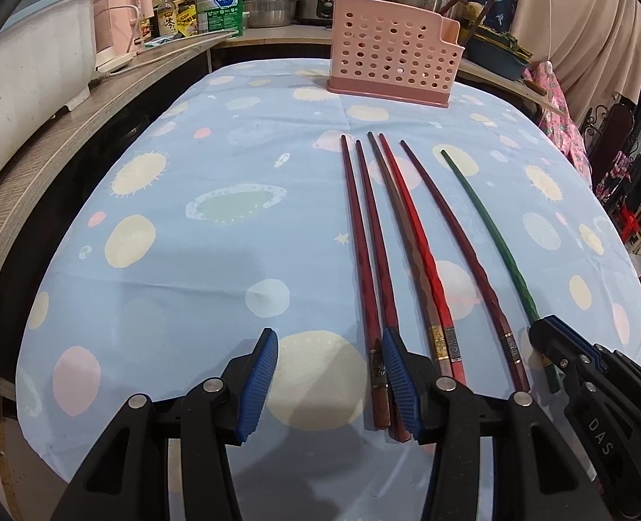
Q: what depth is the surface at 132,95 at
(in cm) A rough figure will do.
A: 22 cm
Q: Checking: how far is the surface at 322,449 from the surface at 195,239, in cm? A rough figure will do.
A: 15 cm
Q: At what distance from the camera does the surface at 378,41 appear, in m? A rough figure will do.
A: 0.25 m
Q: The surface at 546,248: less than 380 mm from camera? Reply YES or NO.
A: YES
